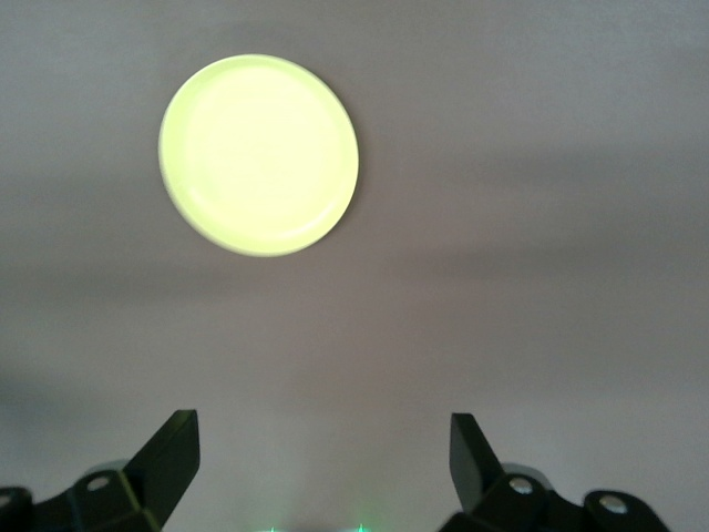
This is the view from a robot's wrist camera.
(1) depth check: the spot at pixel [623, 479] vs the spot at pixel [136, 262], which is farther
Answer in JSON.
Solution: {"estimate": "spot at pixel [623, 479]"}
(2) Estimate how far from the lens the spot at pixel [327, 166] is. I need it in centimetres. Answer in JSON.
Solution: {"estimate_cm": 41.9}
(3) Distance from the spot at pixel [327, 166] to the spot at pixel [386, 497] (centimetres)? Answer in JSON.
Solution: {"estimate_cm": 46.3}
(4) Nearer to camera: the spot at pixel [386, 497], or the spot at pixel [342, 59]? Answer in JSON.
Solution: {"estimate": "spot at pixel [342, 59]"}
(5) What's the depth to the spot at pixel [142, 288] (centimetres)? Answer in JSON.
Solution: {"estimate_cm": 47.3}
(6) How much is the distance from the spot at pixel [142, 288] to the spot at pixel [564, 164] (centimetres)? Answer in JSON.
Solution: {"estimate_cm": 46.6}
